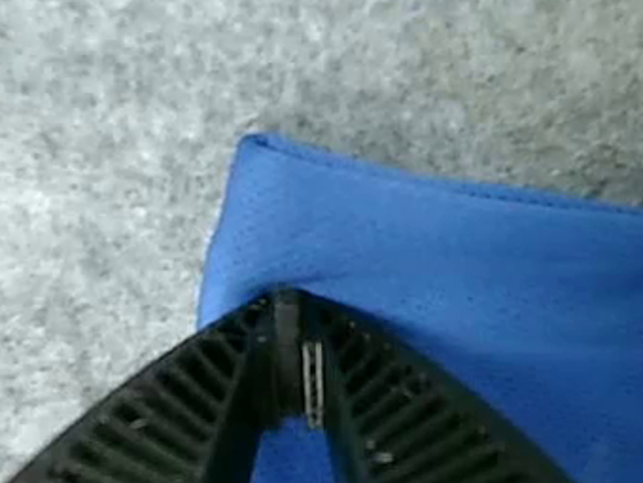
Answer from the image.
<question>From the camera, how far is the blue cloth @ (x=600, y=357)?</question>
<answer>13.6 cm from the camera.</answer>
<question>Tell me the distance from the viewpoint to the point at (x=475, y=226).</question>
<answer>Looks like 12.7 cm.</answer>
<question>how about the point at (x=568, y=415), is it farther than 8 cm from the camera</question>
<answer>Yes.</answer>
<question>For my depth test, please say which of the point at (x=352, y=406) and the point at (x=89, y=332) is the farther object.</question>
<answer>The point at (x=89, y=332) is further away.</answer>
<question>Out of the point at (x=129, y=31) and the point at (x=583, y=470), which is closer in?</question>
<answer>The point at (x=129, y=31) is closer to the camera.</answer>
<question>The point at (x=583, y=470) from the point at (x=352, y=406), distance?</question>
<answer>Best guess: 5.5 cm.</answer>
